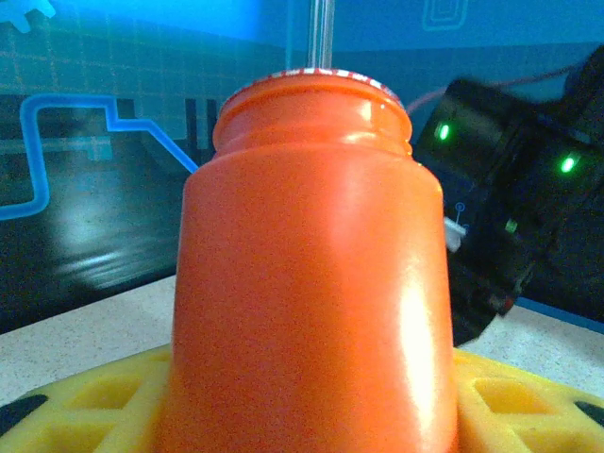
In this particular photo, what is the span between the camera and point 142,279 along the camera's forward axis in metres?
0.625

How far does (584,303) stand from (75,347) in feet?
2.458

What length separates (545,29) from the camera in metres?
0.552

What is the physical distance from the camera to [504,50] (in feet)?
1.940

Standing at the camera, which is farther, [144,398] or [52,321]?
[52,321]

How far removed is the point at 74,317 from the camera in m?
0.507

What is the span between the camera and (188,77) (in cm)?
60.4

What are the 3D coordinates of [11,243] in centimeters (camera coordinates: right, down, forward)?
(-37.5, 2.3, 47.0)

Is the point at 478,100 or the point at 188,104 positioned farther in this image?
the point at 188,104

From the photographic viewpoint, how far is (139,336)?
18.68 inches

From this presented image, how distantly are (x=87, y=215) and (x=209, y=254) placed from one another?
1.854 feet

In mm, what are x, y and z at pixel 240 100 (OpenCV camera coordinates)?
(-11, -22, 63)

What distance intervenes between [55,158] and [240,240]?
0.547m

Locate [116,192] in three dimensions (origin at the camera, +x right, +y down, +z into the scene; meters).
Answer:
(-0.283, -0.052, 0.557)

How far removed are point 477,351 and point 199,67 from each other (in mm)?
605

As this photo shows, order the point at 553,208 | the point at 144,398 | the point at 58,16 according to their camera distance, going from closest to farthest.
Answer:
the point at 144,398, the point at 553,208, the point at 58,16

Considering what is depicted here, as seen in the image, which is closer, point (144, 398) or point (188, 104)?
point (144, 398)

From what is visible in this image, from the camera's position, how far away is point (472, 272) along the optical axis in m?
0.271

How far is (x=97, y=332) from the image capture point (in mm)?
478

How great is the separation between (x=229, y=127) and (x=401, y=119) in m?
0.032

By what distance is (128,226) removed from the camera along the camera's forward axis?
1.921 ft

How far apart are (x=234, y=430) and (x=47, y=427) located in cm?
2.9

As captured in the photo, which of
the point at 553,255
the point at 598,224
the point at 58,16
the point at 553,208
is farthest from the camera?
the point at 598,224
